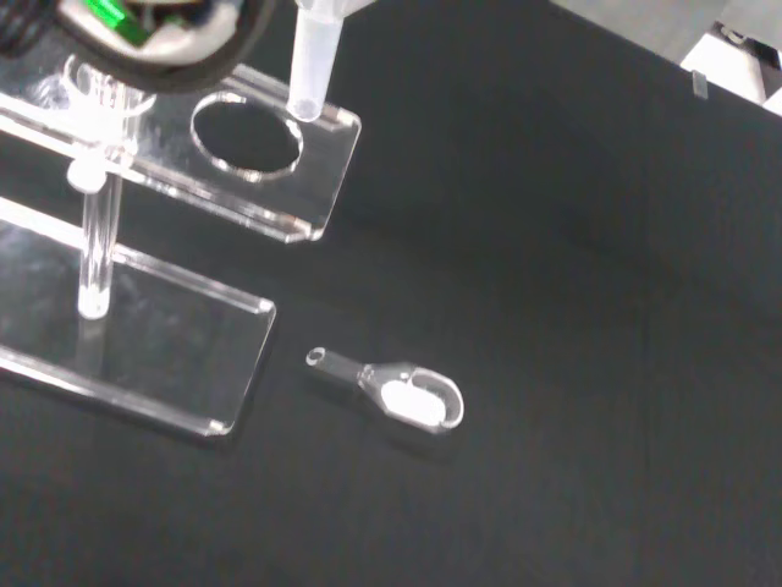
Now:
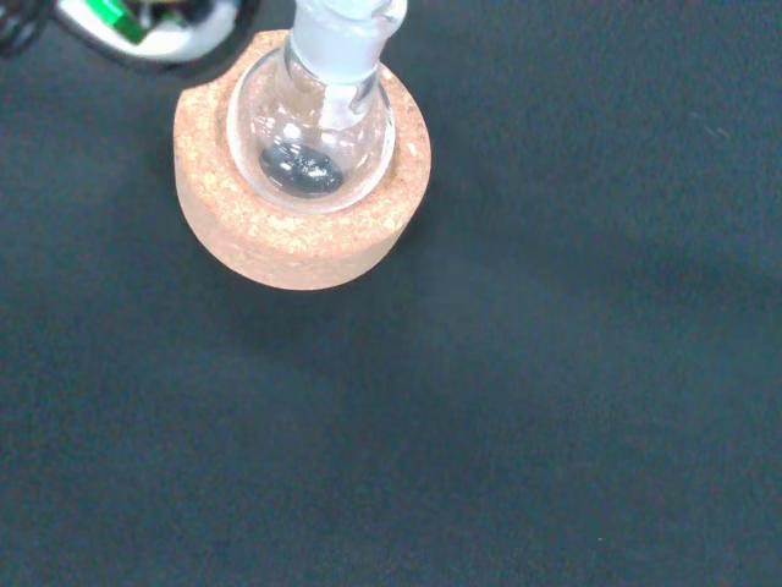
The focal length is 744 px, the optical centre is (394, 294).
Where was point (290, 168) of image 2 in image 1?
out of view
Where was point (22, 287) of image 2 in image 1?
out of view
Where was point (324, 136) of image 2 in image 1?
out of view
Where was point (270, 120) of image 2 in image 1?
out of view
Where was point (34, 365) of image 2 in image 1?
out of view
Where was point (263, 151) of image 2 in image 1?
out of view
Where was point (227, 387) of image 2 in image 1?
out of view
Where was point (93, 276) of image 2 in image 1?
out of view
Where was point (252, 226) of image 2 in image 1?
out of view
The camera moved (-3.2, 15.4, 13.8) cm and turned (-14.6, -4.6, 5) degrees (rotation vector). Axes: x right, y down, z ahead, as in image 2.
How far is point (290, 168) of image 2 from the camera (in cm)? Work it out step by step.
In image 1: out of view, so can't triangulate
Depth ≈ 21.6 cm
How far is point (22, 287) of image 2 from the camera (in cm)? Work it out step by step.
In image 1: out of view, so can't triangulate
Depth ≈ 22.0 cm
